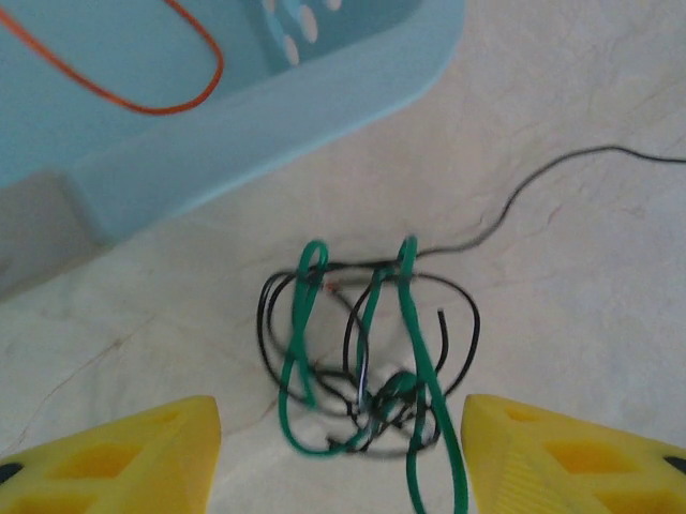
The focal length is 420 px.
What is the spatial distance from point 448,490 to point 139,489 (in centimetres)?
14.7

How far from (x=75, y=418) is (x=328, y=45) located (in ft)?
0.42

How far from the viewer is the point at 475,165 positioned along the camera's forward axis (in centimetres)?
16.5

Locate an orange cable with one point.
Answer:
(159, 110)

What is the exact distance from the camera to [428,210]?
159 millimetres

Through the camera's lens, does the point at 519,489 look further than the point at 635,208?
No

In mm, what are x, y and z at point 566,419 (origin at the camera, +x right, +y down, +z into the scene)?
(42, 29, 76)

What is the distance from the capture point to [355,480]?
156 millimetres

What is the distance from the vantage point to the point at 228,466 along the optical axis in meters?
0.14

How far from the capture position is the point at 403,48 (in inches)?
2.42

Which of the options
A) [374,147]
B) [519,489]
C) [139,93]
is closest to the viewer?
[519,489]

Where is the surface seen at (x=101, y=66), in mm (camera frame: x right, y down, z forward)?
(-67, -55, 119)

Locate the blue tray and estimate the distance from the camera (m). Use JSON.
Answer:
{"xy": [268, 118], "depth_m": 0.056}

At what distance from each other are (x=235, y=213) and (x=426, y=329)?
0.08 metres

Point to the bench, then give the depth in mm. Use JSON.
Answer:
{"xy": [579, 289], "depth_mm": 186}

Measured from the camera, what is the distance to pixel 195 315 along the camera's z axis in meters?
0.14

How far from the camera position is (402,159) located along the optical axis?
6.08 inches

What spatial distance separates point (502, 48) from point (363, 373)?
5.38 inches

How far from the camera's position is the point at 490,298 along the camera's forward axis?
0.17 meters

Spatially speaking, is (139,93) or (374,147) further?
(374,147)
